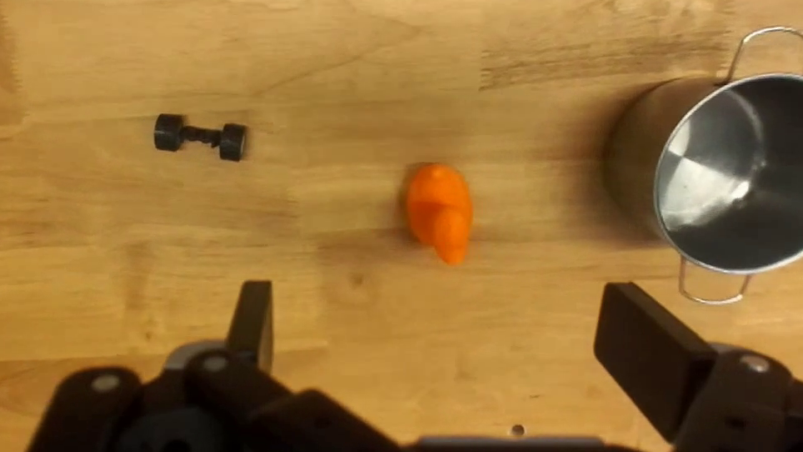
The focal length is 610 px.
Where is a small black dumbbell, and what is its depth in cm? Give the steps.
Location: (201, 134)
Edges: (153, 130), (245, 144)
Apparent size = sqrt((245 - 153)**2 + (144 - 130)**2) = 93 px
Actual size ~ 5.3 cm
Distance from the camera = focal length * actual size / apparent size = 610 * 5.3 / 93 = 34.8 cm
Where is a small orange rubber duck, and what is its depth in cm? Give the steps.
Location: (436, 206)
Edges: (404, 213), (472, 213)
Apparent size = 472 - 404 = 68 px
Actual size ~ 3.8 cm
Distance from the camera = focal length * actual size / apparent size = 610 * 3.8 / 68 = 34.1 cm
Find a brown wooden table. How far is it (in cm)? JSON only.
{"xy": [36, 303], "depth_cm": 40.1}
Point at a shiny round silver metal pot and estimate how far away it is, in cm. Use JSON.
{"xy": [640, 160], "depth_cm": 31.5}
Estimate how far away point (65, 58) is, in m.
0.35
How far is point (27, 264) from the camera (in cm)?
39.3
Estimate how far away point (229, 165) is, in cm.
36.9
